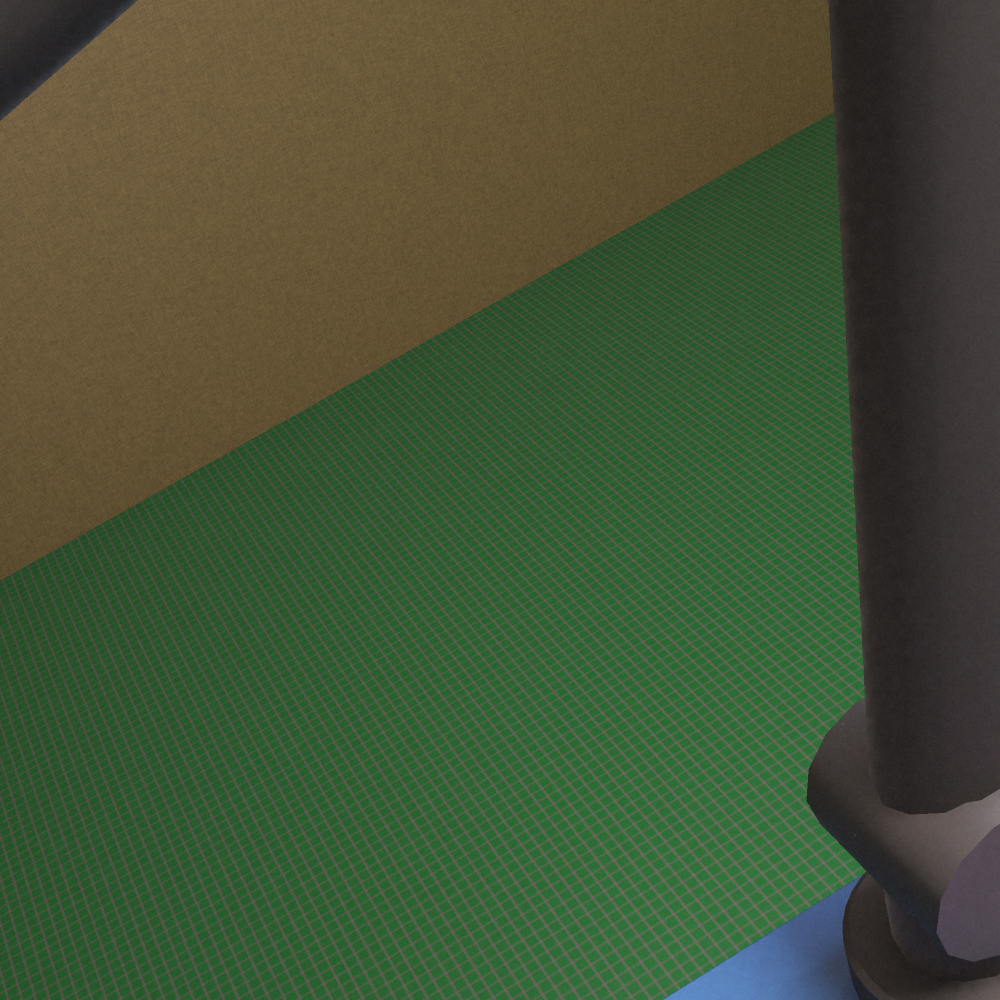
Query: Estimate the real-world distance between the spot at pixel column 368, row 970 and the spot at pixel column 870, row 889. (Unit: feet)
Result: 4.2ft
Query: Estimate the real-world distance between the spot at pixel column 836, row 290 and the spot at pixel column 967, row 966. (Unit: feet)
Result: 7.8ft
Query: Estimate the real-world distance between the spot at pixel column 405, row 906 and the spot at pixel column 944, row 642. (Unit: feet)
Result: 5.1ft
Query: the depth at the spot at pixel column 288, row 951 in feet?
Result: 6.9ft
Query: What's the depth of the spot at pixel column 405, row 906 in this frame in feet?
Result: 7.0ft
Query: I'm trying to figure out how much farther back the spot at pixel column 368, row 970 is than the spot at pixel column 870, row 889. Any idea in feet?
Result: 3.8ft
Query: Quick one: depth of the spot at pixel column 836, row 290 in feet?
Result: 10.0ft
